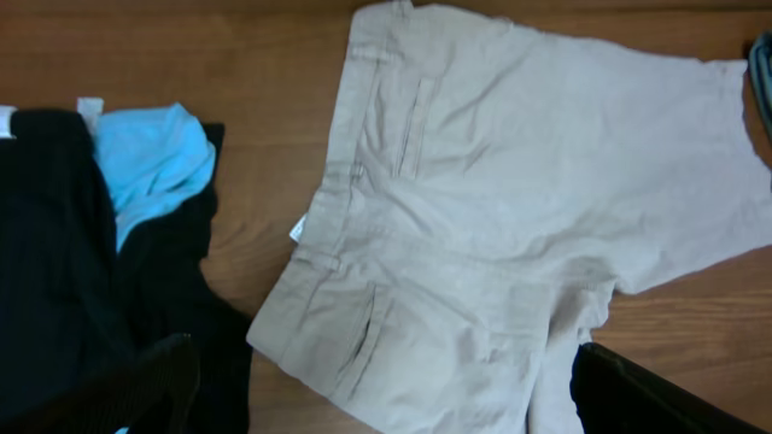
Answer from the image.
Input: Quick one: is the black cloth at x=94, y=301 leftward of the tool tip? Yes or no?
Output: Yes.
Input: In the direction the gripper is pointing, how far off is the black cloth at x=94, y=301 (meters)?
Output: Approx. 0.211 m.
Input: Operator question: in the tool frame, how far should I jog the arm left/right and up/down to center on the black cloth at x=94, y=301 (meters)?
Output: 0.266 m to the left; 0.151 m down.
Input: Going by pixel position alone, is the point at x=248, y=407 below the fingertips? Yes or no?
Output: Yes.
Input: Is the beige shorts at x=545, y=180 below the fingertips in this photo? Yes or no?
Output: No.
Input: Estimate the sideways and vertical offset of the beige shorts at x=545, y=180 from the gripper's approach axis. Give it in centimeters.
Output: 19.0 cm to the right; 9.4 cm down.
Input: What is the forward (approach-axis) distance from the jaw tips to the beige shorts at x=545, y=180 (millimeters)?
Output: Approx. 373 mm.
